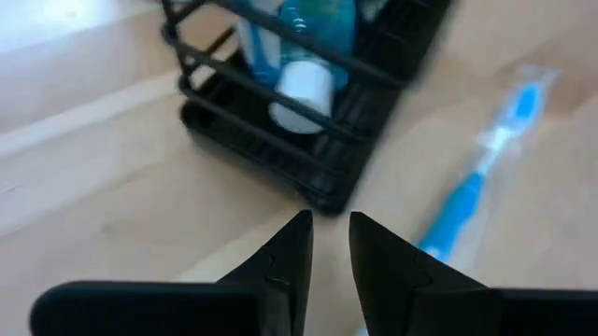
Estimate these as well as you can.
Please estimate how far the white cap @ x=304, y=89 lies from the point at x=299, y=70. (in centimeters)
0.8 centimetres
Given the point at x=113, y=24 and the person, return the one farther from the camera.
person not found
How far is the point at x=434, y=204 from me, looking through this camera? (in centimeters)
14.0 centimetres
